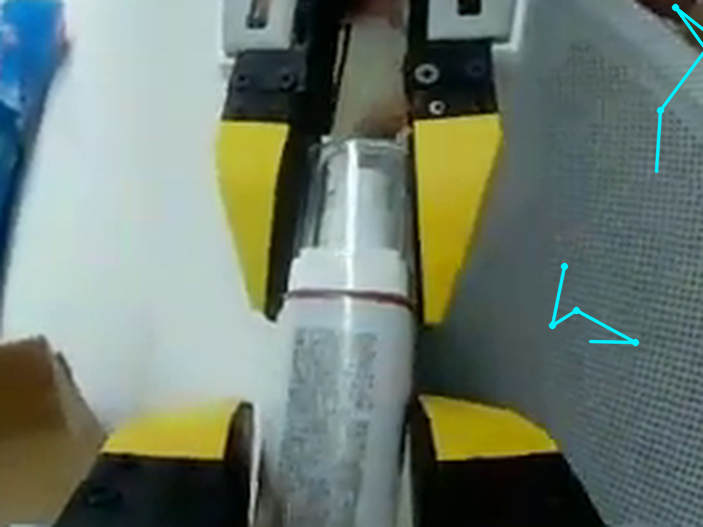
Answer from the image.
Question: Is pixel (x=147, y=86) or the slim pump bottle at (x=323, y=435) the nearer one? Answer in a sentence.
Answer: Between pixel (x=147, y=86) and the slim pump bottle at (x=323, y=435), the lens is nearest to the slim pump bottle at (x=323, y=435).

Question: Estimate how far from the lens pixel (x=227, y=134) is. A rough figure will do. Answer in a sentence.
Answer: Seen from the camera, pixel (x=227, y=134) lies at a depth of 5 inches.

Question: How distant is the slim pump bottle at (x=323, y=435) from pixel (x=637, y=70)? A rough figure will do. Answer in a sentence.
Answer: The straight-line distance between pixel (x=637, y=70) and the slim pump bottle at (x=323, y=435) is 9 inches.

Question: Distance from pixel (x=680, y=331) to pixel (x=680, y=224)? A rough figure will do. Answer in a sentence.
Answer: The estimated distance from pixel (x=680, y=331) to pixel (x=680, y=224) is 2 inches.

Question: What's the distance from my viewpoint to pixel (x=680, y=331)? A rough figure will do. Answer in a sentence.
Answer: Seen from the camera, pixel (x=680, y=331) lies at a depth of 9 inches.

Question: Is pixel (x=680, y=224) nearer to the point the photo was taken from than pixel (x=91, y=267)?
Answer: yes

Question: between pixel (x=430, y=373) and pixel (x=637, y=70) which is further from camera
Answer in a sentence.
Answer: In this photo, of pixel (x=430, y=373) and pixel (x=637, y=70), the more distant one is pixel (x=430, y=373).

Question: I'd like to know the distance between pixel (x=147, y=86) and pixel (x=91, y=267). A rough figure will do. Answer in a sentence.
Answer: The distance separating pixel (x=147, y=86) and pixel (x=91, y=267) is roughly 7 inches.

